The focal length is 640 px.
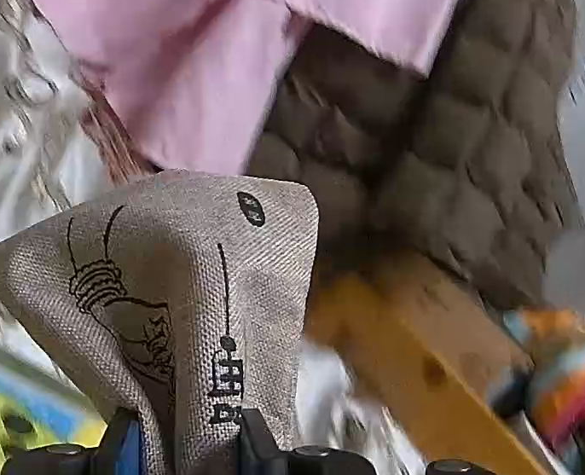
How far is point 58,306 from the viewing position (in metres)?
0.148

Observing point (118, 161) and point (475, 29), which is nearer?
point (118, 161)

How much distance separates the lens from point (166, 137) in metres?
0.669

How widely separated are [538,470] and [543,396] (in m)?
0.099

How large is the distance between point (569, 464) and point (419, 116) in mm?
433

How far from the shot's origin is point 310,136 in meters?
0.787

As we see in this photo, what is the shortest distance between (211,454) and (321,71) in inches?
27.31

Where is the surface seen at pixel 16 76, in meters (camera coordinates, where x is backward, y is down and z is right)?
(-0.463, -0.132, -0.215)

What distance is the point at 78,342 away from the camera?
5.67 inches

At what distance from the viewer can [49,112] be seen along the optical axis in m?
0.478

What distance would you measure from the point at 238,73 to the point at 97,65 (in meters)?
0.234

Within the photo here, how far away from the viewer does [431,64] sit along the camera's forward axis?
76.3cm

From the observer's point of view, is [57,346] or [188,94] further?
[188,94]

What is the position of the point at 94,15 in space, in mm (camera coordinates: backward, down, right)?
(-809, -308, -262)

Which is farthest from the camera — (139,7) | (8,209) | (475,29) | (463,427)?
(139,7)

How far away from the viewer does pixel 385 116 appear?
777 millimetres

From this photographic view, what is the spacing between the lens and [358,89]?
77.1cm

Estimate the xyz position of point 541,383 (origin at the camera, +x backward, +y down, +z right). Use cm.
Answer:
(-65.2, 15.4, 27.8)

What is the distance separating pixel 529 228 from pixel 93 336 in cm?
88.5

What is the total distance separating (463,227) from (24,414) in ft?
1.602

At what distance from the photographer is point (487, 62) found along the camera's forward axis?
0.736 metres

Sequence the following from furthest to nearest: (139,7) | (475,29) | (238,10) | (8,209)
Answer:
(139,7)
(475,29)
(238,10)
(8,209)

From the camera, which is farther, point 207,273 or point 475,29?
point 475,29
